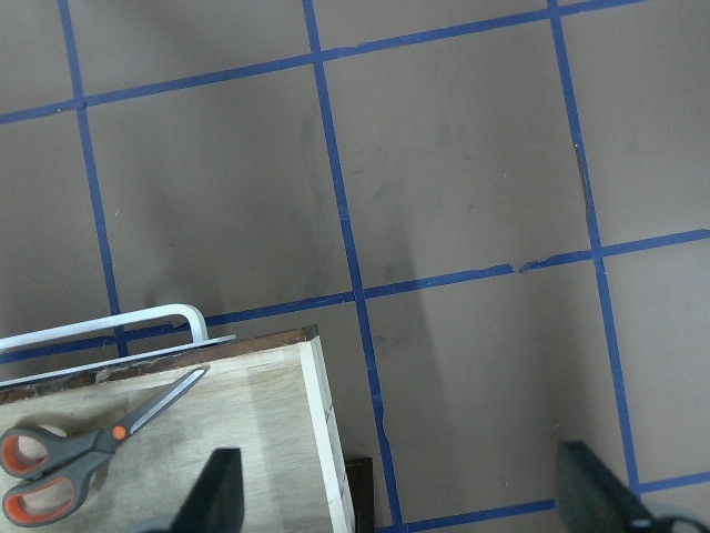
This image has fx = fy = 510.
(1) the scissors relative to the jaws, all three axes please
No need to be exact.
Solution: left by 0.22m, down by 0.10m, forward by 0.19m
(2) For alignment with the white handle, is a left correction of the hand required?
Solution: yes
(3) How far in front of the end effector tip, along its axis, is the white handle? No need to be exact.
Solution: approximately 0.21m
